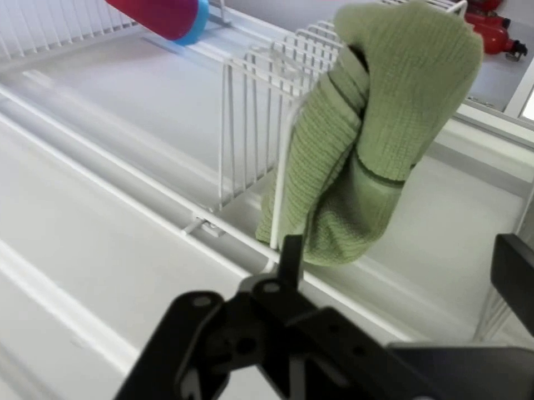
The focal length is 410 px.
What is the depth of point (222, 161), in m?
0.29
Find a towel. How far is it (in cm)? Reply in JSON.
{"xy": [381, 103], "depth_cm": 18.9}
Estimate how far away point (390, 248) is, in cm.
31.0
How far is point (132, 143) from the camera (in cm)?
36.5
